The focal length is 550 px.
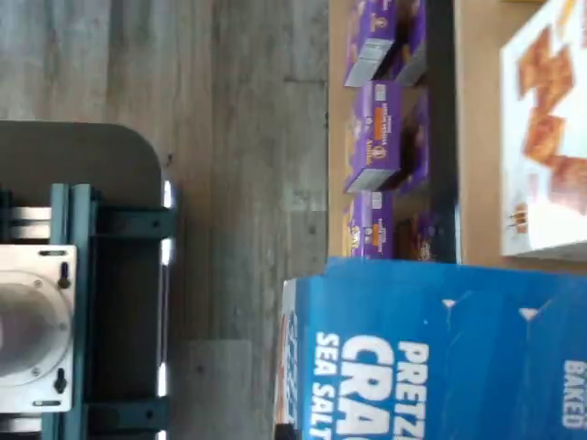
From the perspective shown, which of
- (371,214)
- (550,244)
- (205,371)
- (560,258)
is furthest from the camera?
(205,371)

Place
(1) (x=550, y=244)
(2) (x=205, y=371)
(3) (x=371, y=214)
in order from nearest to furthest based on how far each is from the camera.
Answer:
(1) (x=550, y=244) → (3) (x=371, y=214) → (2) (x=205, y=371)

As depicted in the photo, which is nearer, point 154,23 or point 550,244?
point 550,244

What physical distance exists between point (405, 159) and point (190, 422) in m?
0.60

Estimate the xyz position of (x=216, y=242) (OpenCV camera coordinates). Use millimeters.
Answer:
(-161, 24, 1053)

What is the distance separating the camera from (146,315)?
70.3cm

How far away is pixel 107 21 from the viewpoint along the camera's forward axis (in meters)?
1.09

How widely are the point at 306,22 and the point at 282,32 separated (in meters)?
0.05

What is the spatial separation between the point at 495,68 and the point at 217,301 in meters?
0.77

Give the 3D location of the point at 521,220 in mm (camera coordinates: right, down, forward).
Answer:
(129, -6, 326)

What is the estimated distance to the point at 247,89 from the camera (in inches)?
43.06

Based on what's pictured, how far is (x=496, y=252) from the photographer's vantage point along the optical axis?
1.153 ft

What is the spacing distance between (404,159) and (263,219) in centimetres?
29.9

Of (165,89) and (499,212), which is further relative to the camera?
(165,89)

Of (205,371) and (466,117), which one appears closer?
(466,117)

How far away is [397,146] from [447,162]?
0.44 meters

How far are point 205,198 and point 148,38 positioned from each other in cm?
33.6

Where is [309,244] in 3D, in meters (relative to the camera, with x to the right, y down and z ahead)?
(0.016, 0.028, 1.068)

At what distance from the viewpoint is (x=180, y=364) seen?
1.02 m

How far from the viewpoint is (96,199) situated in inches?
26.80

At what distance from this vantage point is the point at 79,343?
634 millimetres

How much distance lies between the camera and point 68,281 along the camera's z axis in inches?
25.01

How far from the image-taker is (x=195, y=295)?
1037 millimetres
